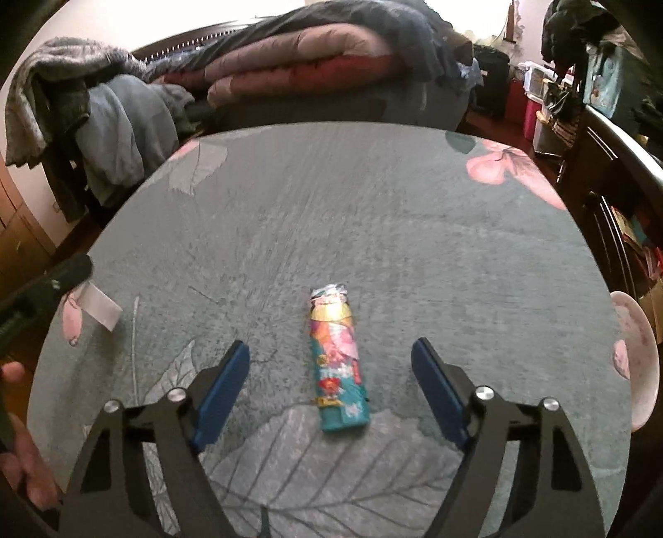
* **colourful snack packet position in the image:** (338, 368)
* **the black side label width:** not visible
